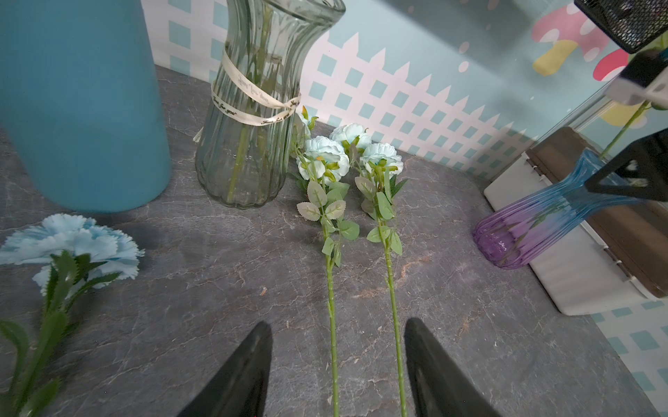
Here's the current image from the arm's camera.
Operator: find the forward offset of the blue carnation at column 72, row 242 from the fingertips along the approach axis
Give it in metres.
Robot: 0.062 m.
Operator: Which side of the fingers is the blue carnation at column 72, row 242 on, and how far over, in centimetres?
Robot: Left: 17.3 cm.
